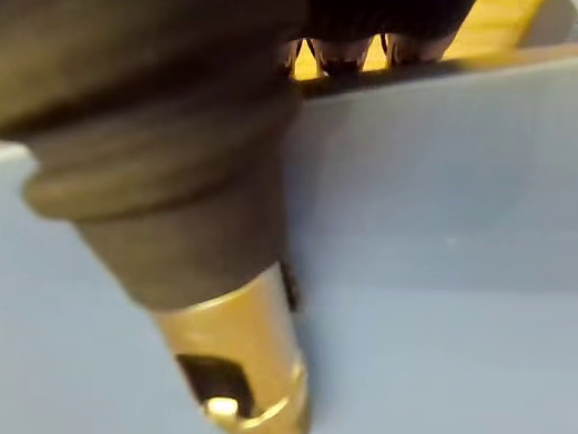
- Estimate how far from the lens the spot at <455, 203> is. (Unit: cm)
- 7.5 centimetres.
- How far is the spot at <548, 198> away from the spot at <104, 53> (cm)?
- 9.4 centimetres.
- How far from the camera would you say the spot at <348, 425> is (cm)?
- 12.2 centimetres.
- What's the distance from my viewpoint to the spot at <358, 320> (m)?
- 0.095 metres.
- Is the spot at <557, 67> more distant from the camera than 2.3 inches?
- Yes.
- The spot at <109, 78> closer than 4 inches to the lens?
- Yes.
